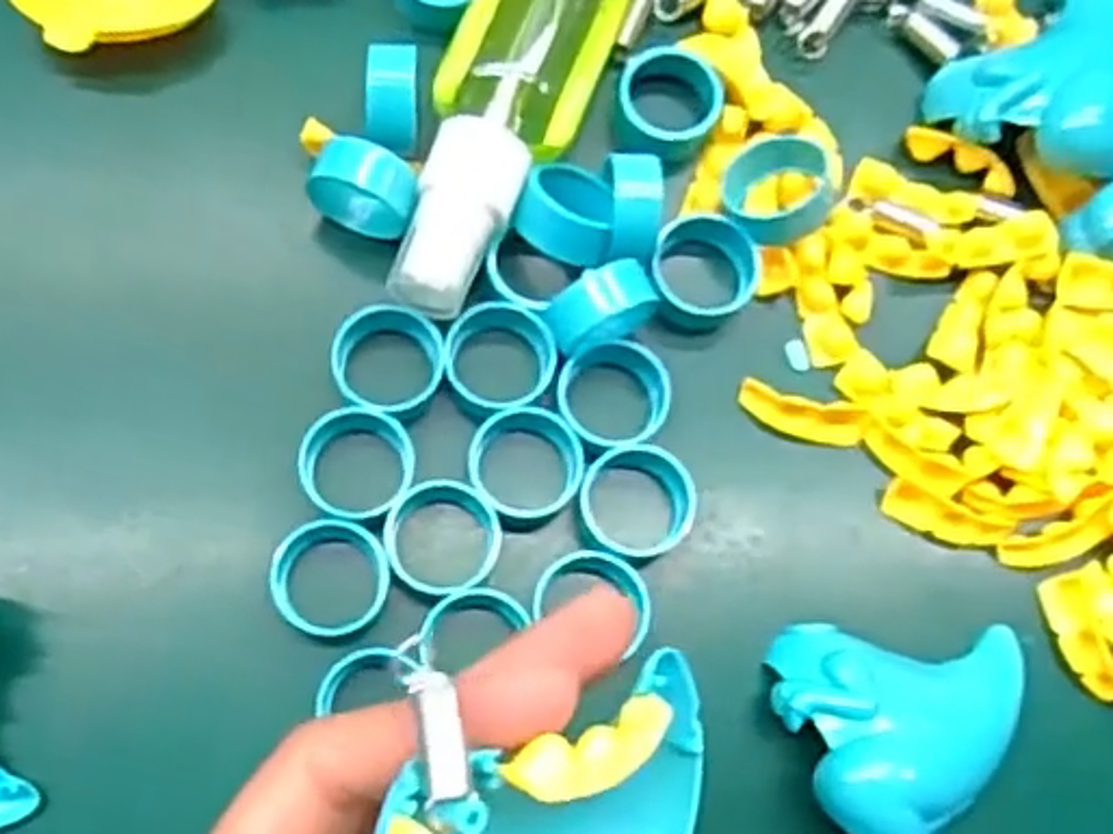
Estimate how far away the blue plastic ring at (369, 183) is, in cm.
27.8
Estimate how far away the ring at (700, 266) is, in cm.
28.2
